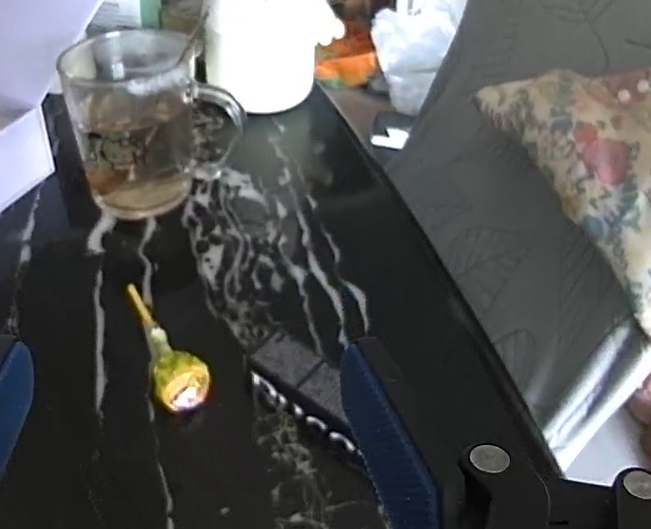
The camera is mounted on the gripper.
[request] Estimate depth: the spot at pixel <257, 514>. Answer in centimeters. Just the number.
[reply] 23
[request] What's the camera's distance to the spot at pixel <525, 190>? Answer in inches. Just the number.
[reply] 19
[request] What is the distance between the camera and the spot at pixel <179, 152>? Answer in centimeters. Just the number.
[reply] 35
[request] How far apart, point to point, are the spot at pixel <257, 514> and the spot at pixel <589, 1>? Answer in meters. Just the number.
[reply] 0.49
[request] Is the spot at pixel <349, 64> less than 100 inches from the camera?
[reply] Yes
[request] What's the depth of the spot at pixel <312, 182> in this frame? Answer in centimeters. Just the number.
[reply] 41
